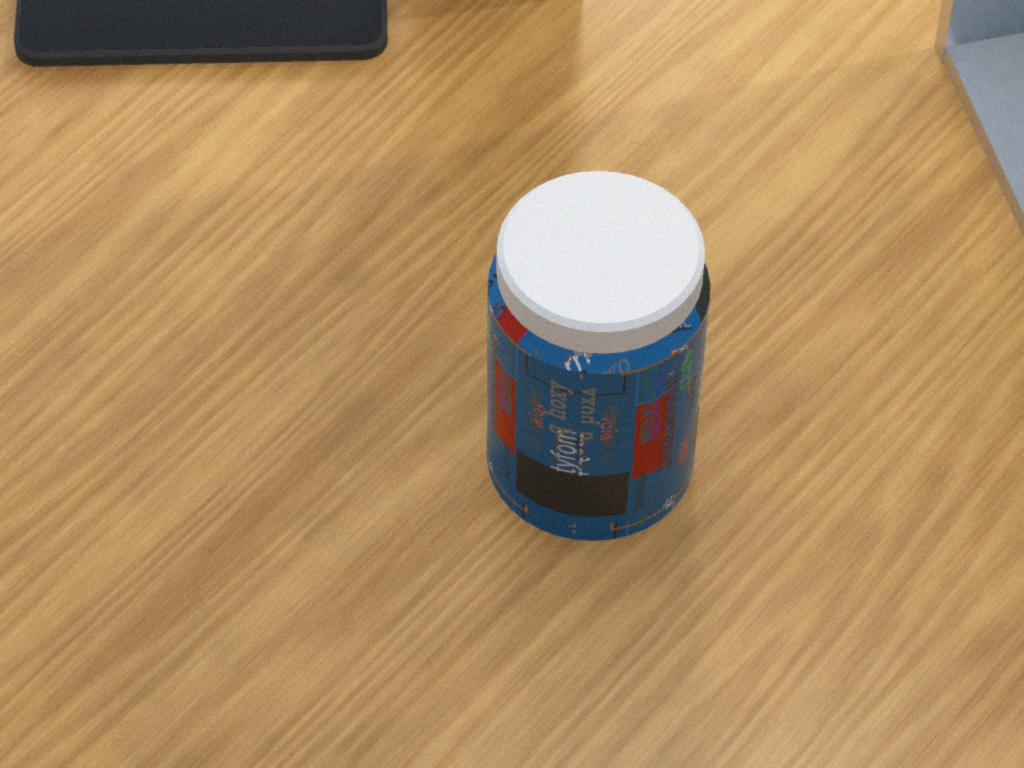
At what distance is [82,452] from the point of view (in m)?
1.092

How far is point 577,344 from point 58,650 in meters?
0.209

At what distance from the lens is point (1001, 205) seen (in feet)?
3.820

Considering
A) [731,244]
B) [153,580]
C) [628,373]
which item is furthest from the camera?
[731,244]

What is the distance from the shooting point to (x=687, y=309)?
991mm

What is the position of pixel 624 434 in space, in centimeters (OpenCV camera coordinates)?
(3.7, 1.6, 101.7)

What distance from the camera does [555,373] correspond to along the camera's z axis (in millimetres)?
994

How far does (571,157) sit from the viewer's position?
3.860ft

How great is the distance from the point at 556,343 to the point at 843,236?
0.672 feet

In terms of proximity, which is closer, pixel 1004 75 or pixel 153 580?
pixel 153 580

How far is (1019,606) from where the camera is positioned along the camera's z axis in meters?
1.057

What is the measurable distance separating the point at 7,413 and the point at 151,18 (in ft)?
0.618

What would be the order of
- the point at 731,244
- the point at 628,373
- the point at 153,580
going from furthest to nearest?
the point at 731,244 → the point at 153,580 → the point at 628,373

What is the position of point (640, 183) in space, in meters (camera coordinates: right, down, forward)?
(0.042, -0.065, 1.011)

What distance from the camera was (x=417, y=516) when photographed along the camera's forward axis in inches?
42.40

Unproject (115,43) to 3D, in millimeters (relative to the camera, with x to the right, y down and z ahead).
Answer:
(-153, -131, 1198)

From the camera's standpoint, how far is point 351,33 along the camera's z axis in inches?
47.34

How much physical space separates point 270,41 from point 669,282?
0.905 feet

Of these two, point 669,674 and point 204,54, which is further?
point 204,54

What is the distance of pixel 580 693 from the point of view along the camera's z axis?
3.395 feet

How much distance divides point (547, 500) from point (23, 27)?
1.009 feet

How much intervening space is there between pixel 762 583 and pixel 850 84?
234 millimetres

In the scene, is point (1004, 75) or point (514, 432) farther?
point (1004, 75)
